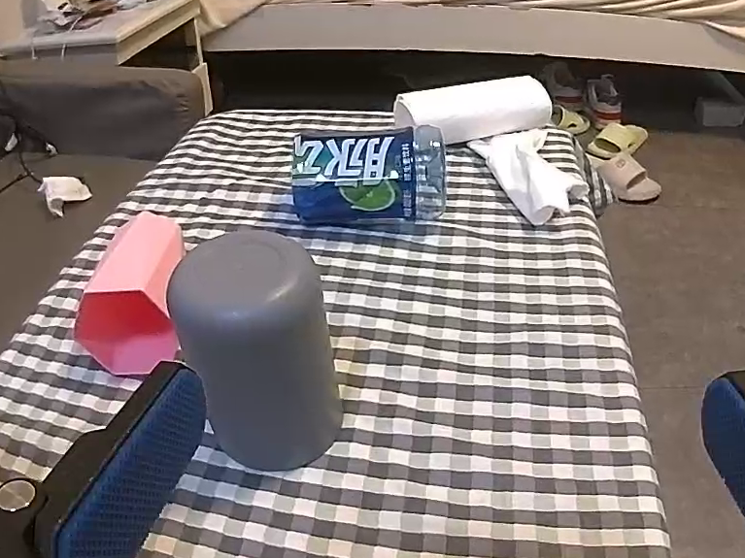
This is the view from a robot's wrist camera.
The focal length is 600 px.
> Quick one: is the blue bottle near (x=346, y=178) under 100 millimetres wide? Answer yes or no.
yes
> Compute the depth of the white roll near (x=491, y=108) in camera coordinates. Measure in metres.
The white roll near (x=491, y=108) sits about 0.551 metres away.
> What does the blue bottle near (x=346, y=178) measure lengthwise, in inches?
Looks like 4.2 inches.
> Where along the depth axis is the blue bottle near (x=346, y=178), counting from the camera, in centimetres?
It's roughly 41.4 centimetres from the lens.
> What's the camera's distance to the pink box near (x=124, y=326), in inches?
11.6 inches from the camera.
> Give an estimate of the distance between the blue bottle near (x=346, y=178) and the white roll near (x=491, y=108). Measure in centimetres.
Somewhere around 18.9 centimetres.
